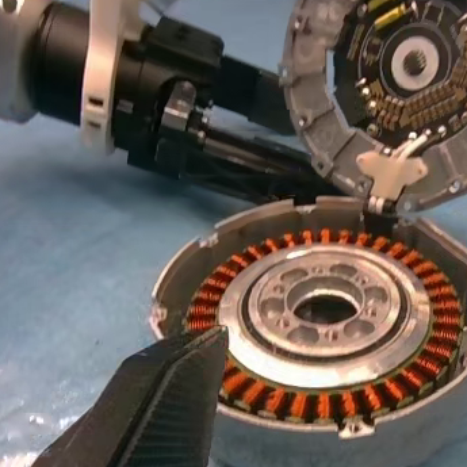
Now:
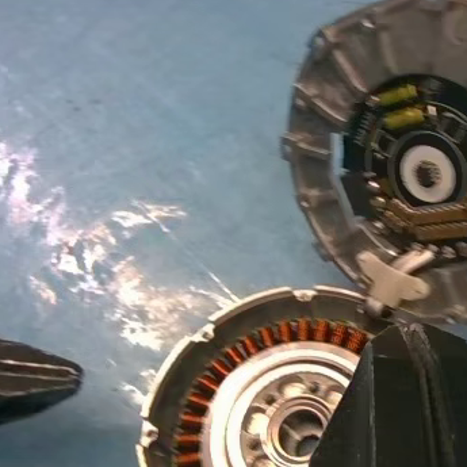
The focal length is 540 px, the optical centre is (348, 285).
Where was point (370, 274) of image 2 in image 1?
[369, 172]
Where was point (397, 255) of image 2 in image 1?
[392, 149]
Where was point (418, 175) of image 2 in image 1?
[407, 66]
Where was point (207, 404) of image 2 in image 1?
[222, 297]
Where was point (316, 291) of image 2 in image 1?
[315, 204]
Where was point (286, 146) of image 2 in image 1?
[283, 73]
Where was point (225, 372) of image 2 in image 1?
[232, 276]
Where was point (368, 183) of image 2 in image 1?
[361, 91]
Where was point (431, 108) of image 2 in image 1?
[411, 4]
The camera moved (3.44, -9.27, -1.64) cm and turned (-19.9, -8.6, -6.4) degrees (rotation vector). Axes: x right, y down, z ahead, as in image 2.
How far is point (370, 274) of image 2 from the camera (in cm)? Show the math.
Match in image 1: (369, 172)
Lens distortion: small
With the camera's turn undone = (369, 172) rotated by (19.9, 8.6, 6.4) degrees = (488, -45)
Shift in y = -45 − 274 = -319 px
Pixels from centre = -45 − 285 = -330 px
Depth = (focal length × move down − pixels from centre × move ahead) / shift = (540 × (-9.27) − (-330) × (-1.64)) / (-319) = (-5005.8 − 541.2) / (-319) = -5547 / (-319) = 17.4 cm
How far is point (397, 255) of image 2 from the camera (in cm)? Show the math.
Match in image 1: (392, 149)
Lens distortion: small
With the camera's turn undone = (392, 149) rotated by (19.9, 8.6, 6.4) degrees = (521, -75)
Shift in y = -75 − 255 = -330 px
Pixels from centre = -75 − 285 = -360 px
Depth = (focal length × move down − pixels from centre × move ahead) / shift = (540 × (-9.27) − (-360) × (-1.64)) / (-330) = (-5005.8 − 590.4) / (-330) = -5596.2 / (-330) = 17.0 cm
